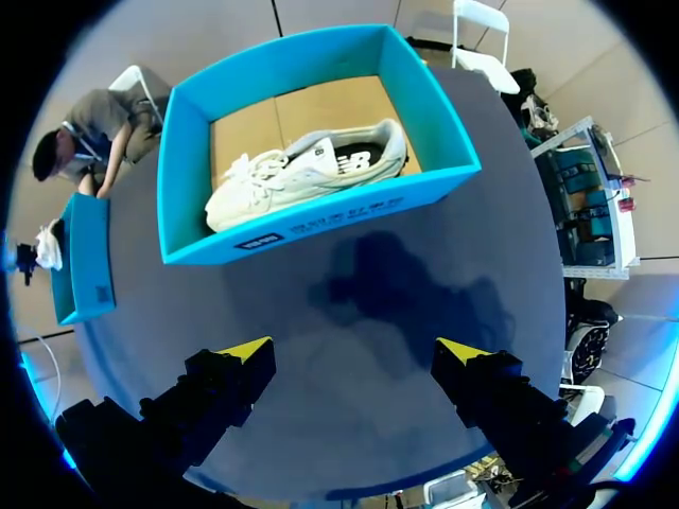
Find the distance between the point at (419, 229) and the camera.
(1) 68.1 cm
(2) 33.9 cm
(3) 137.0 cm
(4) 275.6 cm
(2)
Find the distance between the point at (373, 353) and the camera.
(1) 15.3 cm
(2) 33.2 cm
(2)
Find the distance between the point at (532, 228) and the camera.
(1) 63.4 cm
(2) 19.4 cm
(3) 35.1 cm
(3)
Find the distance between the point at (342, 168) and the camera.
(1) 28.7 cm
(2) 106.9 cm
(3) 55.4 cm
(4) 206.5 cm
(1)
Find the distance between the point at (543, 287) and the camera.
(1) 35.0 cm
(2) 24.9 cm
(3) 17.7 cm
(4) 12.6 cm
(1)
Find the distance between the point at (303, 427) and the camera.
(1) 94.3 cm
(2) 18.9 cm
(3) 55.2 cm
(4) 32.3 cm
(4)
